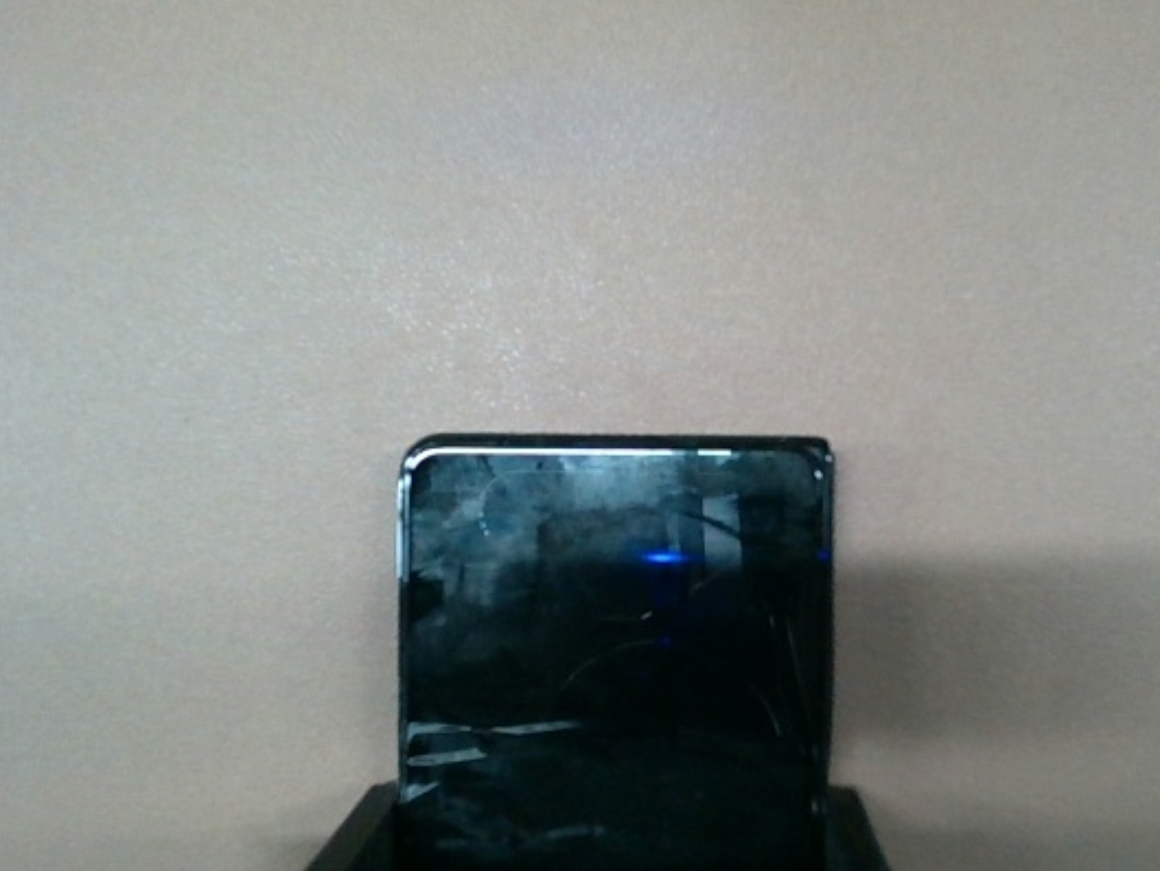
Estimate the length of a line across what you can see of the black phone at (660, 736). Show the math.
True size ≈ 7.0 cm
Edge pixels: (401, 736), (828, 736)
Size in pixels = 828 - 401 = 427 px
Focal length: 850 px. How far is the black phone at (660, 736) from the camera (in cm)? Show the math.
Depth = focal length × true size / size in pixels = 850 × 7.0 / 427 = 13.9 cm
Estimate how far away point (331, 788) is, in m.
0.153
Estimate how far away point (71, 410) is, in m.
0.152
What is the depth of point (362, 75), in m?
0.150
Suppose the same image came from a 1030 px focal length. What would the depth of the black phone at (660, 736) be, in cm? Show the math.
Depth = focal length × true size / size in pixels = 1030 × 7.0 / 427 = 16.9 cm
